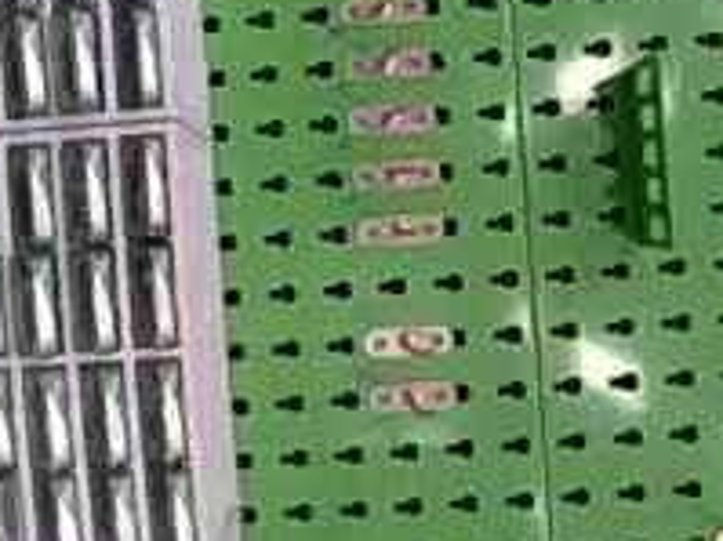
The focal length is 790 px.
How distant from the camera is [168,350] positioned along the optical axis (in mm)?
558

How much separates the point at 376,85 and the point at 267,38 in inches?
4.26

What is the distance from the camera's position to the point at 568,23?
0.701 m

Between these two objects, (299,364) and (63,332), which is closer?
(63,332)

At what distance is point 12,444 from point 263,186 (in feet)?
0.976

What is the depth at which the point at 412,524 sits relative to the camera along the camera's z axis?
28.60 inches

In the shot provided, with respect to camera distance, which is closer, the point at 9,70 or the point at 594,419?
the point at 9,70

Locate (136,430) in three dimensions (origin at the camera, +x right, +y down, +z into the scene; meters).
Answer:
(-0.162, 0.114, 0.563)

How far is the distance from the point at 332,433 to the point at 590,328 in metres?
0.249

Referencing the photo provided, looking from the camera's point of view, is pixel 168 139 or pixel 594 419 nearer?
pixel 168 139

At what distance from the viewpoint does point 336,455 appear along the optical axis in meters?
0.722

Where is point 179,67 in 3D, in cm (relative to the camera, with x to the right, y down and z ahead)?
(-13.9, -15.6, 58.4)

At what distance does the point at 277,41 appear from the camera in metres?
0.698

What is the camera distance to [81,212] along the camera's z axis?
552 mm

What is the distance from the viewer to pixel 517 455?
0.723 metres

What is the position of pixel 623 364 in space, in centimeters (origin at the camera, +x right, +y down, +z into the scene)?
(23.1, 8.3, 71.9)

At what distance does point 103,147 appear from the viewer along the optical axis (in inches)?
21.60

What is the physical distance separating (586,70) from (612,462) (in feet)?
1.151

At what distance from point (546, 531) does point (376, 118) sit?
401 millimetres

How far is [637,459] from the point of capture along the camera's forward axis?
725 millimetres

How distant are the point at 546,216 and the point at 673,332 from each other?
152 mm
